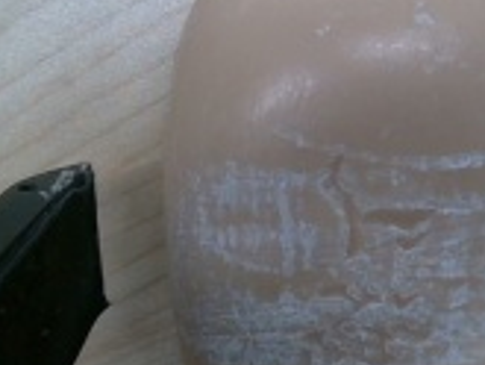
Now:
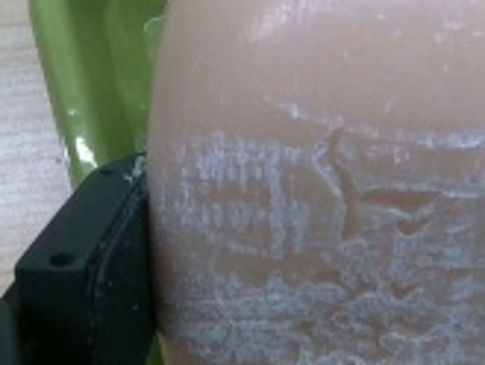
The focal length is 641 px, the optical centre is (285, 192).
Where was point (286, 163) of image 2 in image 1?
moved
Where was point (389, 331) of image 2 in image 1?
moved
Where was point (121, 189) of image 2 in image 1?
on the gripper
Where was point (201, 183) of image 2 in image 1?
moved
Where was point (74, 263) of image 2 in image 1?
on the gripper
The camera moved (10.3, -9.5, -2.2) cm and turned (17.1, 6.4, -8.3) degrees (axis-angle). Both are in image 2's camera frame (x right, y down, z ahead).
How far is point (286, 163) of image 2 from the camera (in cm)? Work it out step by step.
In image 1: it moved, so can't triangulate
Depth by eye ≈ 6.4 cm
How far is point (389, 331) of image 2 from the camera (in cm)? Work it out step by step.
In image 1: it moved, so can't triangulate
Depth by eye ≈ 7.0 cm
